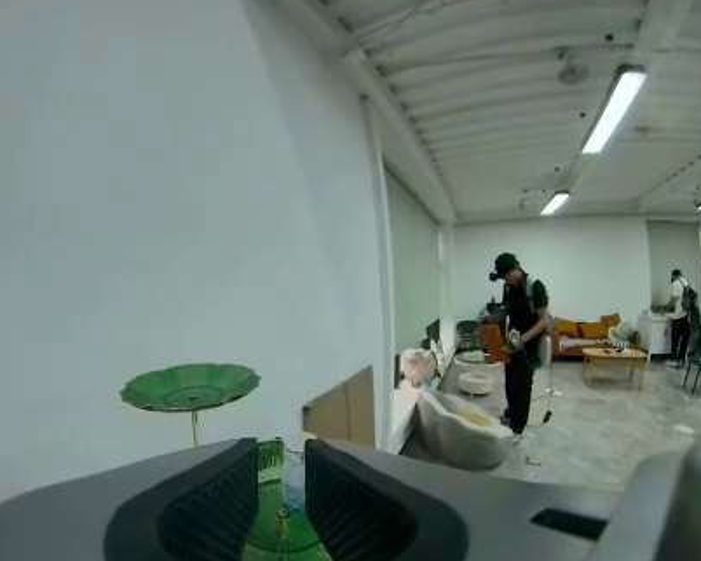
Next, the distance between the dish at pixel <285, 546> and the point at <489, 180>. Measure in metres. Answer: 4.540 metres
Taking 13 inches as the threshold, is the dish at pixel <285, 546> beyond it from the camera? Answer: nope
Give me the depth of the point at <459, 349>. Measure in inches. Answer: 205.4 inches
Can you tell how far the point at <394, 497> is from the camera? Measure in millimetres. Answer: 61 millimetres
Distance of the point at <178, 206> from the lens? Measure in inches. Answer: 20.0 inches
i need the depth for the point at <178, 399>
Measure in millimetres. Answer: 251 millimetres
